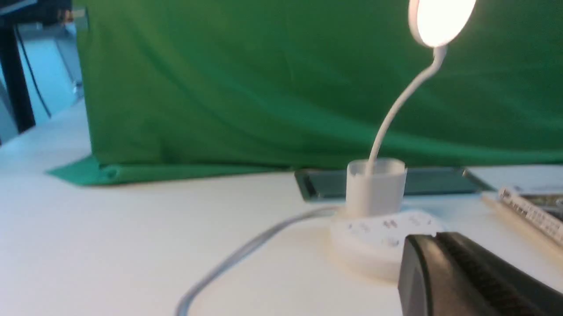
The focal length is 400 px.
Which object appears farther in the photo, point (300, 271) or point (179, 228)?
point (179, 228)

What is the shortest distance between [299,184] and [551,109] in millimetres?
439

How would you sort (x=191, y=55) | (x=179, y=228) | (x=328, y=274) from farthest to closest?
(x=191, y=55) > (x=179, y=228) > (x=328, y=274)

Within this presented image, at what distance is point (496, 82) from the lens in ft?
2.102

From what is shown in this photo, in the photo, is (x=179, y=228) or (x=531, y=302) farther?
(x=179, y=228)

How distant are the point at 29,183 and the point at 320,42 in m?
0.500

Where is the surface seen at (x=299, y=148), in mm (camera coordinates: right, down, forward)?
(27, -25, 658)

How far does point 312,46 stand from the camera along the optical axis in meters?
0.613

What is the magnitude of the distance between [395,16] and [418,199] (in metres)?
0.275

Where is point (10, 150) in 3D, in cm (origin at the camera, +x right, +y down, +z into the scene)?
(-51.9, -2.4, 75.8)

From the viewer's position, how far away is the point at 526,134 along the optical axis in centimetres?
67.6

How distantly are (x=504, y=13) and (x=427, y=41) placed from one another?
1.168 ft

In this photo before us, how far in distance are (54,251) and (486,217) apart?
0.527m

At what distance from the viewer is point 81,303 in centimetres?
37.0

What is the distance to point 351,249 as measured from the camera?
1.354 ft

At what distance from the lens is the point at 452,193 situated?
0.585 meters

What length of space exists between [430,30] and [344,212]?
226mm

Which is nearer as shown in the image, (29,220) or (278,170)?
(29,220)

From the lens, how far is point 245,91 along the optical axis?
630 millimetres

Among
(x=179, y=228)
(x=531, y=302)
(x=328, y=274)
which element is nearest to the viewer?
(x=531, y=302)

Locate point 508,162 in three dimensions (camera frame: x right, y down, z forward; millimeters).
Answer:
(388, -1, 688)

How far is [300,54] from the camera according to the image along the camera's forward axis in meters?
0.617

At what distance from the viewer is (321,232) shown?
483 mm
